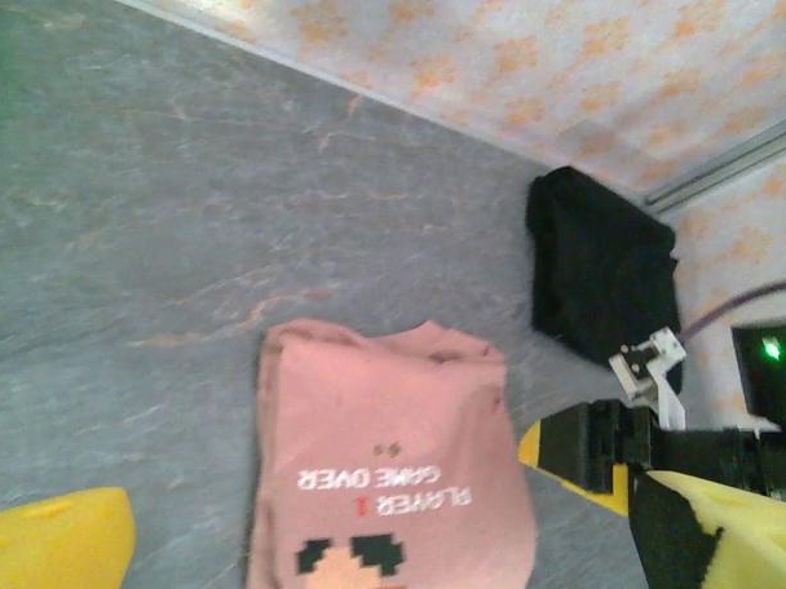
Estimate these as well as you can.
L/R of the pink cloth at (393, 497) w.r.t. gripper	Right
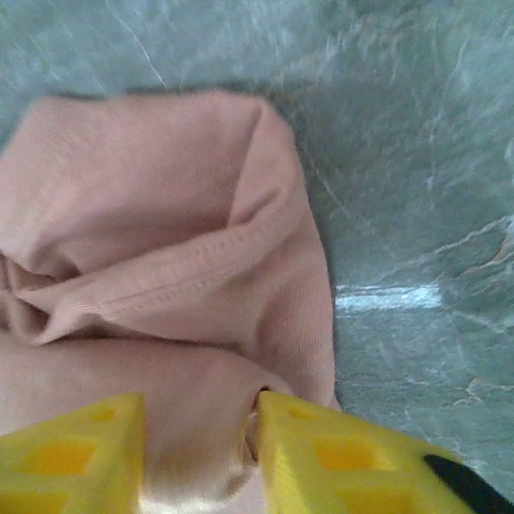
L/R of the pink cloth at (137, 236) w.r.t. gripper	Left
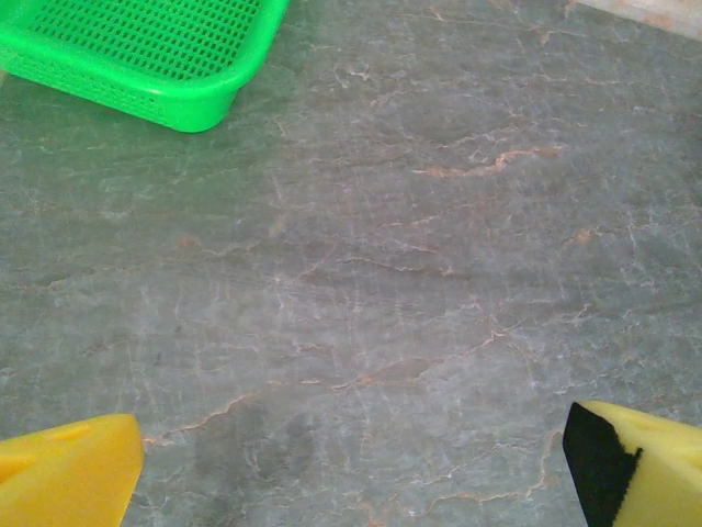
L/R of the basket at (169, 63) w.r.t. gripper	Left
